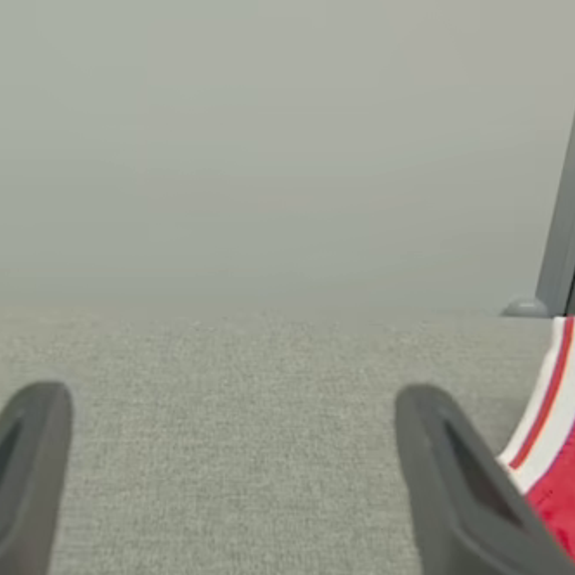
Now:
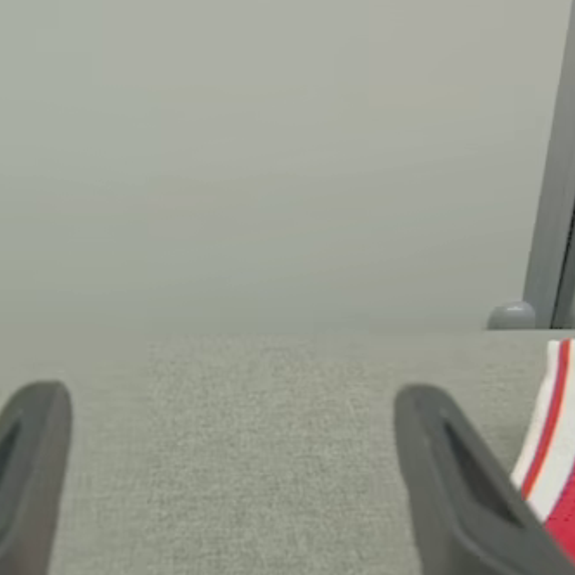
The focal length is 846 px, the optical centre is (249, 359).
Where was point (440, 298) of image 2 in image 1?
[455, 290]
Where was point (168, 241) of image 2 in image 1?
[194, 222]
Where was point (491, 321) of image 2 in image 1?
[503, 312]
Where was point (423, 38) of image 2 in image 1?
[450, 36]
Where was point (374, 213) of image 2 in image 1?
[395, 204]
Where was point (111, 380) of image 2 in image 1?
[139, 341]
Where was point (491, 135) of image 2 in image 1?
[511, 133]
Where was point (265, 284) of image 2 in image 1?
[285, 269]
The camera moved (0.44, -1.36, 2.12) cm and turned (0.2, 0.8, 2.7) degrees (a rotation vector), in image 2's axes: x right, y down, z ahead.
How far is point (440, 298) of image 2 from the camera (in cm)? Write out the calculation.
Match in image 1: (455, 290)
Lens distortion: small
With the camera's turn undone = (455, 290) rotated by (-0.2, -0.8, -2.7) degrees = (439, 284)
Shift in y = 284 − 298 = -14 px
Pixels from centre = 284 − 359 = -75 px
Depth = (focal length × move down − pixels from centre × move ahead) / shift = (846 × (-1.36) − (-75) × 2.12) / (-14) = (-1150.56 − (-159)) / (-14) = -991.56 / (-14) = 70.8 cm
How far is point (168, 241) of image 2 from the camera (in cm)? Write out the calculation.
Match in image 1: (194, 222)
Lens distortion: small
With the camera's turn undone = (194, 222) rotated by (-0.2, -0.8, -2.7) degrees = (176, 228)
Shift in y = 228 − 241 = -13 px
Pixels from centre = 228 − 359 = -131 px
Depth = (focal length × move down − pixels from centre × move ahead) / shift = (846 × (-1.36) − (-131) × 2.12) / (-13) = (-1150.56 − (-277.72)) / (-13) = -872.84 / (-13) = 67.1 cm
